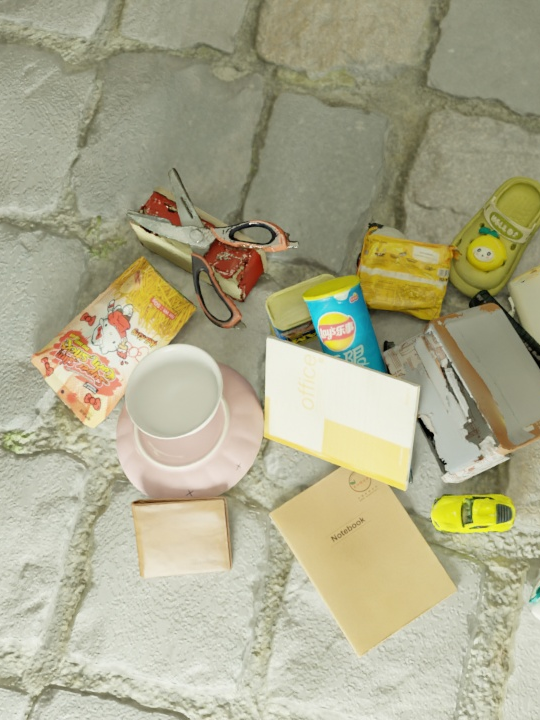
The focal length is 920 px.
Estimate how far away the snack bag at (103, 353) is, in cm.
118.7
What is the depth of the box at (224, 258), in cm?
119.2
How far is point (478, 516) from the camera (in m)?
1.120
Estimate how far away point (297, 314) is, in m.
1.145
